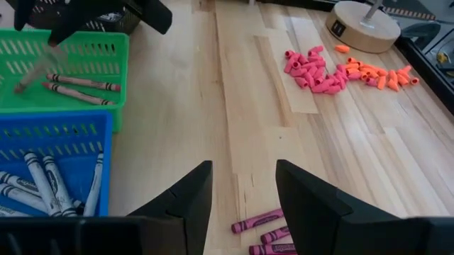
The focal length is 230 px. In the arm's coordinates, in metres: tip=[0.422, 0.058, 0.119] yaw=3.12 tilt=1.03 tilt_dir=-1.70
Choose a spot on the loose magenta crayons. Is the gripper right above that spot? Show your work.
Loose magenta crayons: pixel (259, 219)
Where the gripper would land: (213, 234)
Gap right in the image ≈ 0.044 m
Gap up in the image ≈ 0.014 m
Image right, in the arm's axes = (cos(yaw), sin(yaw)) = (cos(3.12), sin(3.12)) = (-1.000, 0.022)
Image up, in the arm's axes = (-sin(yaw), cos(yaw)) = (-0.022, -1.000)
Move = gap right × image right + gap up × image up = 0.044 × (-1.000, 0.022) + 0.014 × (-0.022, -1.000) = (-0.044, -0.013) m
Goal = tip + move = (0.422, 0.058) + (-0.044, -0.013) = (0.378, 0.045) m
Length of the move = √((-0.044)² + (-0.013)²) = 0.046 m
Lined up (within 0.02 m)? 0.046 ≥ 0.02, so no
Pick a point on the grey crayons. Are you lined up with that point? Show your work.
Grey crayons: pixel (52, 178)
Where the gripper would land: (213, 234)
Gap right in the image ≈ -0.145 m
Gap up in the image ≈ 0.035 m
Image right, in the arm's axes = (cos(yaw), sin(yaw)) = (cos(3.12), sin(3.12)) = (-1.000, 0.022)
Image up, in the arm's axes = (-sin(yaw), cos(yaw)) = (-0.022, -1.000)
Move = gap right × image right + gap up × image up = -0.145 × (-1.000, 0.022) + 0.035 × (-0.022, -1.000) = (0.144, -0.038) m
Goal = tip + move = (0.422, 0.058) + (0.144, -0.038) = (0.566, 0.020) m
Length of the move = √(0.144² + (-0.038)²) = 0.149 m
Lined up (within 0.02 m)? 0.149 ≥ 0.02, so no
